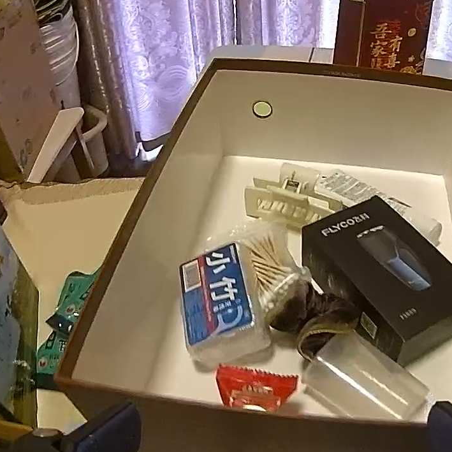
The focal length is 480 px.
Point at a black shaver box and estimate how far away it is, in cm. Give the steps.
Location: (391, 279)
Endpoints: (321, 218), (449, 339)
Apparent size = sqrt((449 - 321)**2 + (339 - 218)**2) = 176 px
Physical size ~ 13.5 cm
Depth = focal length * physical size / apparent size = 480 * 13.5 / 176 = 36.8 cm
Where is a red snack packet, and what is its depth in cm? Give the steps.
Location: (257, 387)
Endpoints: (216, 385), (292, 394)
Apparent size = sqrt((292 - 216)**2 + (394 - 385)**2) = 77 px
Physical size ~ 4.8 cm
Depth = focal length * physical size / apparent size = 480 * 4.8 / 77 = 29.9 cm
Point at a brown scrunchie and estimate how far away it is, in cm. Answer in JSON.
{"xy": [314, 317], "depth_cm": 31.7}
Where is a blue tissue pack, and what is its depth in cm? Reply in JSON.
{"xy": [218, 305], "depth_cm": 32.7}
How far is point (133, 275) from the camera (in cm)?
28.3
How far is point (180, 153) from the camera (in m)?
0.352
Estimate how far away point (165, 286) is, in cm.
34.9
